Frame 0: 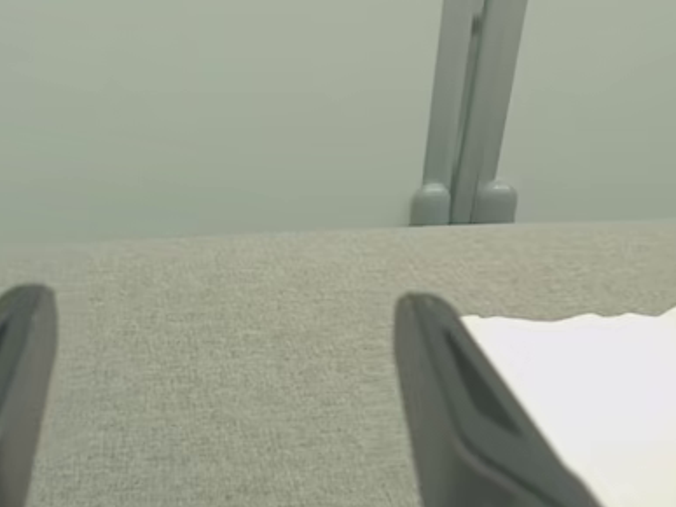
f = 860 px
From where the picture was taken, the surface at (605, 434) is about thirty-one centimetres away.
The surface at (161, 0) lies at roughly seventy-four centimetres from the camera.
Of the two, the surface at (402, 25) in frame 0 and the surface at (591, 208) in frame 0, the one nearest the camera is the surface at (402, 25) in frame 0.
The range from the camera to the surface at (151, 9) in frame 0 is seventy-four centimetres.
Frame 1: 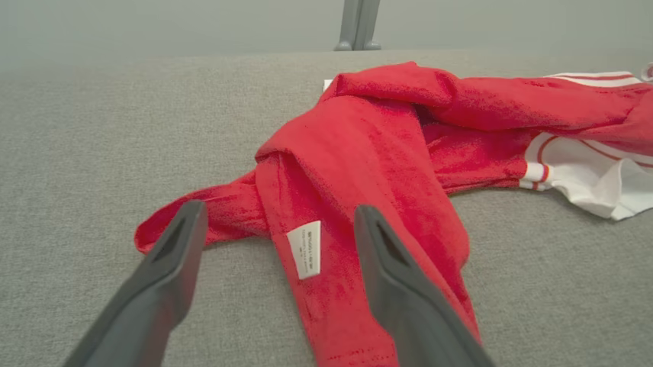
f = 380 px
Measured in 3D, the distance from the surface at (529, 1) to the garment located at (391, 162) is eighty-eight centimetres.
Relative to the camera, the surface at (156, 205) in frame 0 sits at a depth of eighty-two centimetres.
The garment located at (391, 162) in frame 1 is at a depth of twenty-three centimetres.
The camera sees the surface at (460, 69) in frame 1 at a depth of forty-six centimetres.
